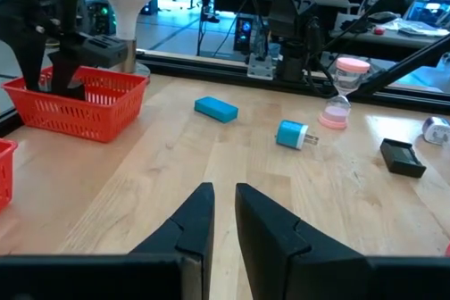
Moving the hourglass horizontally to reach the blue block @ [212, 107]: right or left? Left
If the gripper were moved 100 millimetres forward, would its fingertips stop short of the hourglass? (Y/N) Y
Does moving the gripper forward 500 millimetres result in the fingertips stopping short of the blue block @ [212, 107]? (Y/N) N
